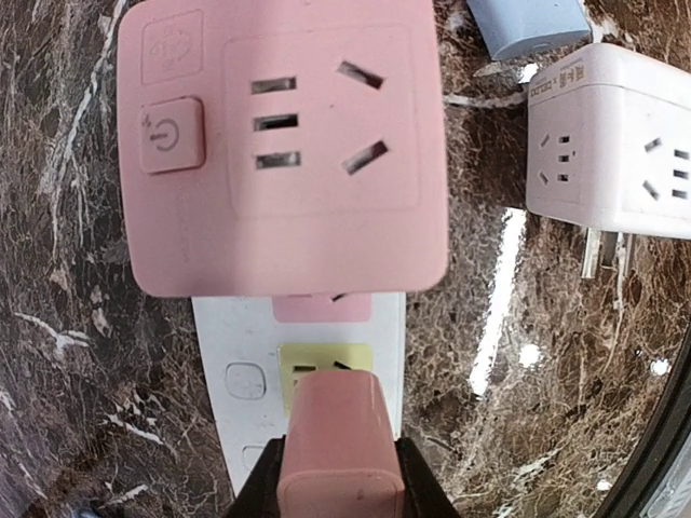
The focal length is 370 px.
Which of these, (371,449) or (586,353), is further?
(586,353)

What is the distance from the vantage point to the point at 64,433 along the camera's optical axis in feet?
0.640

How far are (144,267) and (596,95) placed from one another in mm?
121

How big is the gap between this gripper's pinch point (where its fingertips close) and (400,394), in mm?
45

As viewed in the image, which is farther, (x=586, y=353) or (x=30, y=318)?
(x=30, y=318)

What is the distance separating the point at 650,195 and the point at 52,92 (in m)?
0.264

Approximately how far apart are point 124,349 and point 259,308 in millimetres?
101

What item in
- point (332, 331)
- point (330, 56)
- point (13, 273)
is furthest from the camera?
point (13, 273)

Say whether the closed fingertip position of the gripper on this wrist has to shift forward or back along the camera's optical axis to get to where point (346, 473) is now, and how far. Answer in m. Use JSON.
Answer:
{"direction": "back", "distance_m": 0.027}

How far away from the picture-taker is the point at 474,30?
0.414 ft

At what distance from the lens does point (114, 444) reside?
0.623ft

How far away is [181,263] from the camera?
0.063 meters

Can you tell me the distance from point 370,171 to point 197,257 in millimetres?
33

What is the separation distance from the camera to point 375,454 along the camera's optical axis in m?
0.070

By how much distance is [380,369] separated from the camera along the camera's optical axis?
128 millimetres

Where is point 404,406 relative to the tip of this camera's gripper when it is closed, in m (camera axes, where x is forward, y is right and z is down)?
(0.073, 0.030, 0.015)

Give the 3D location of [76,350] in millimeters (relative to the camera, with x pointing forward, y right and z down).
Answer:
(176, -153, 53)

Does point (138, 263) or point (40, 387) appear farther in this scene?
point (40, 387)

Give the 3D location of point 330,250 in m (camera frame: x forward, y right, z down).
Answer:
(0.060, -0.001, -0.002)

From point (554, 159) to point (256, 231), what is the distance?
0.339 ft

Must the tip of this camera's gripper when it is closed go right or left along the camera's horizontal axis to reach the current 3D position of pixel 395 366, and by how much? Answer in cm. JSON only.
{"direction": "right", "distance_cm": 1.9}

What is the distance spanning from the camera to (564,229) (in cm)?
14.1

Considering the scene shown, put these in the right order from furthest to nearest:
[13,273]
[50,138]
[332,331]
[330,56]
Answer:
[13,273]
[50,138]
[332,331]
[330,56]

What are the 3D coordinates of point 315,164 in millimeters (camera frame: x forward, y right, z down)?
(57, -3, -15)

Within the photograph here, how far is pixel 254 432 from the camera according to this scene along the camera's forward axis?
140 mm

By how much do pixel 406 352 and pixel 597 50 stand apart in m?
0.138

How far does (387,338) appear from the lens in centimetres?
12.6
